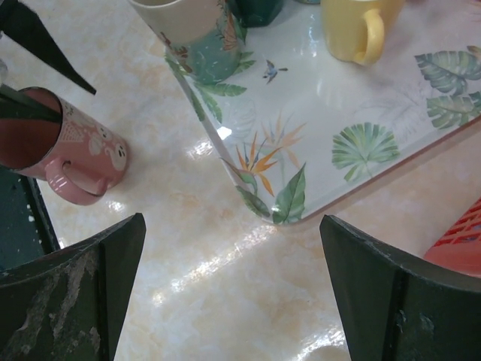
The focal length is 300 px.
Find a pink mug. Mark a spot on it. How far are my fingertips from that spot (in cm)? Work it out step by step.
Where the fingertips would meet: at (233, 223), depth ≈ 14.9 cm
Pink mug: at (76, 154), depth ≈ 29.2 cm
Ahead = object depth - fingertip depth = 29.2 - 14.9 = 14.3 cm
Right of the fingertips ≈ -16.0 cm
Down from the fingertips ≈ -4.9 cm
Straight-line distance = sqrt(ahead^2 + right^2 + down^2) = sqrt(14.3^2 + (-16.0)^2 + (-4.9)^2) = 22.0 cm
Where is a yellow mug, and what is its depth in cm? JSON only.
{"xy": [356, 25], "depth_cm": 27.3}
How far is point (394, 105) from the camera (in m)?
0.327
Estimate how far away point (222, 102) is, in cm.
37.2
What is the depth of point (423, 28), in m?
0.340
